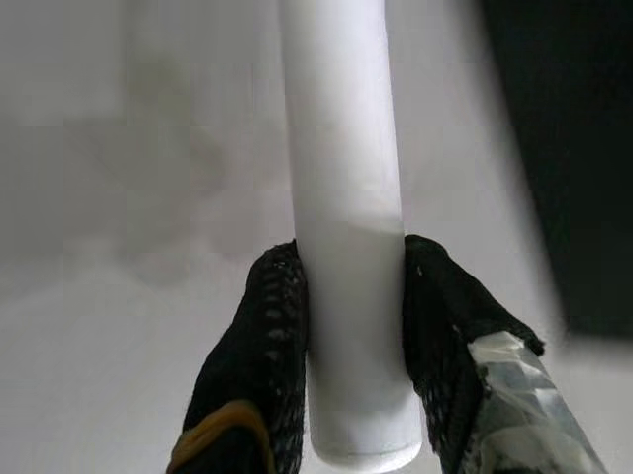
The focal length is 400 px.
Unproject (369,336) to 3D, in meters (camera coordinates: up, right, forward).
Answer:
(-0.021, 0.010, 0.081)

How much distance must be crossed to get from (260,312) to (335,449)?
3.9 cm

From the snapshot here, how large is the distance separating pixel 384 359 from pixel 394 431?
0.015 meters

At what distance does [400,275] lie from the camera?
0.277 ft

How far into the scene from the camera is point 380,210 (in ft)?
0.274

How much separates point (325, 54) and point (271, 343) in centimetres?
6.0

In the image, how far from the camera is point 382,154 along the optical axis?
3.36 inches

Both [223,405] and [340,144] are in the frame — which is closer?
[223,405]

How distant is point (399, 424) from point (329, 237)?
0.041m

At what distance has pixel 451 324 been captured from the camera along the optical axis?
63 mm

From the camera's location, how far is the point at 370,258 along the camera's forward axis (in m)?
0.082

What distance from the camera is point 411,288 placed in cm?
8.1

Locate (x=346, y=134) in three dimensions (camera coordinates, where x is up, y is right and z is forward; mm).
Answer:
(21, 6, 84)

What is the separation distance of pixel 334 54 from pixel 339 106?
0.011m

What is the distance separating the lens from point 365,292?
3.21 inches

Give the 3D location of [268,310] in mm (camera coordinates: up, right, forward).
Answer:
(-13, -8, 67)

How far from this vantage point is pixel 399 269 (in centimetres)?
8.4

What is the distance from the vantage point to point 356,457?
0.082 metres

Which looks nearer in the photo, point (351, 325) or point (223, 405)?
point (223, 405)

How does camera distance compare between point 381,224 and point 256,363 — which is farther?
point 381,224
